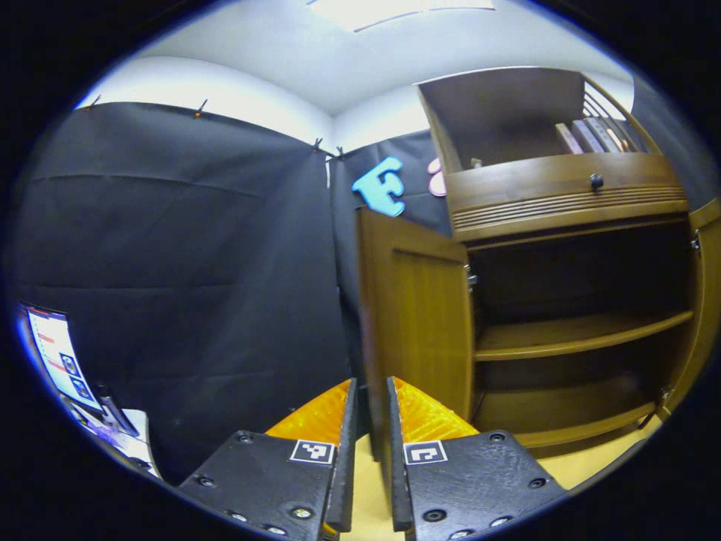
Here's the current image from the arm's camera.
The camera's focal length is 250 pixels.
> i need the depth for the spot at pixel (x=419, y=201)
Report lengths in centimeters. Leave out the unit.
93
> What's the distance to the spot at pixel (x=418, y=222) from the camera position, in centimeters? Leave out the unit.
92
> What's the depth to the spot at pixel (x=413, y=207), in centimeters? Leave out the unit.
94
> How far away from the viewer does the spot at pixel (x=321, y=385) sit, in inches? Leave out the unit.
33
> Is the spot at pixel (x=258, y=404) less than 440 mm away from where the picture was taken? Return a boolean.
false
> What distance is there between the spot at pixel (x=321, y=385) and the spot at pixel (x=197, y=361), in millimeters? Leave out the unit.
485
